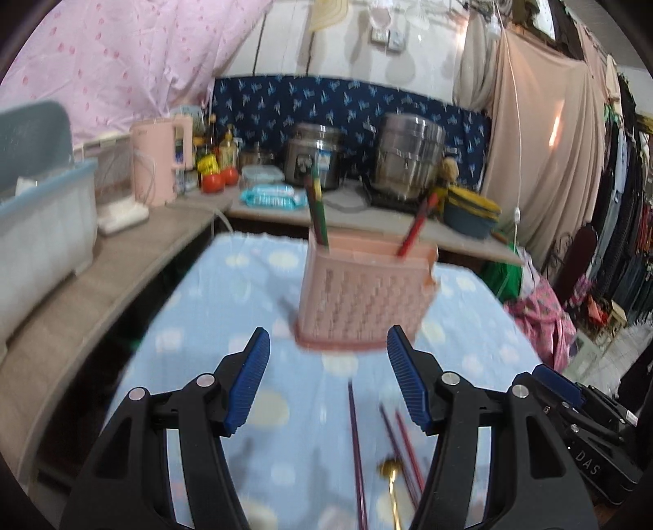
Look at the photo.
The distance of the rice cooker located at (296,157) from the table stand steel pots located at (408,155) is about 41.2 cm.
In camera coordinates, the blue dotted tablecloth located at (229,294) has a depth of 37.9 cm.
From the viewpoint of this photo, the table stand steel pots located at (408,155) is 79.2 cm away.
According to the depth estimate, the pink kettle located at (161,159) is 51.3 cm from the camera.
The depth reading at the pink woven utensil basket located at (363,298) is 28.6 cm.
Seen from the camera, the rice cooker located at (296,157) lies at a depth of 88.3 cm.
